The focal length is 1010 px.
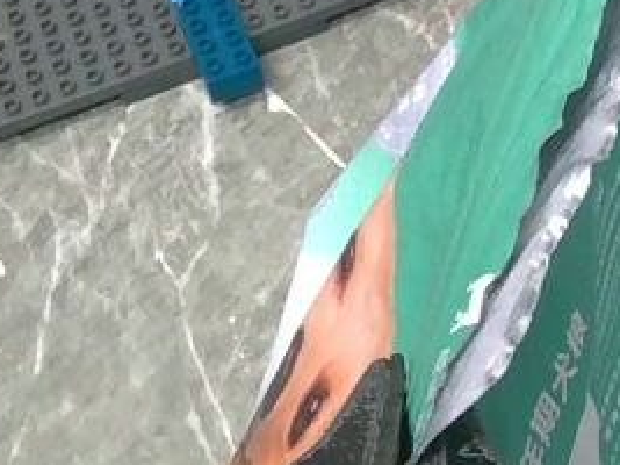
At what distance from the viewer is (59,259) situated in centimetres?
56.6

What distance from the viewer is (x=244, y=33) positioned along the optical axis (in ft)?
1.913

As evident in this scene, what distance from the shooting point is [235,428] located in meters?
0.501

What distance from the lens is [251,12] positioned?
0.601m

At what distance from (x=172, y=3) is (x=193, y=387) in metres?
0.226

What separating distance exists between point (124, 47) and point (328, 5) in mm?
121

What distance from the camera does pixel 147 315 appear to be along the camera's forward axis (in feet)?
1.775

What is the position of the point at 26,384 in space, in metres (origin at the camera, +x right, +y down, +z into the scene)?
(-0.141, 0.078, 0.534)

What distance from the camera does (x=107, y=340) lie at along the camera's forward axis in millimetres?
537

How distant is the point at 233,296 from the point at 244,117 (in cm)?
11.3

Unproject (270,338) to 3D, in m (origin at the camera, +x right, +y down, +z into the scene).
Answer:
(-0.018, 0.054, 0.521)

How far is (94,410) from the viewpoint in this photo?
52.0cm

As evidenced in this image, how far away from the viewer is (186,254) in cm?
55.4

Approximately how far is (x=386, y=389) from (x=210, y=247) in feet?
1.408

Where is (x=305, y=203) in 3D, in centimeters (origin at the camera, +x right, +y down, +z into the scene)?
(-0.1, -1.6, 55.7)

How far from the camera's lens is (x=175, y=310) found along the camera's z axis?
1.769 ft
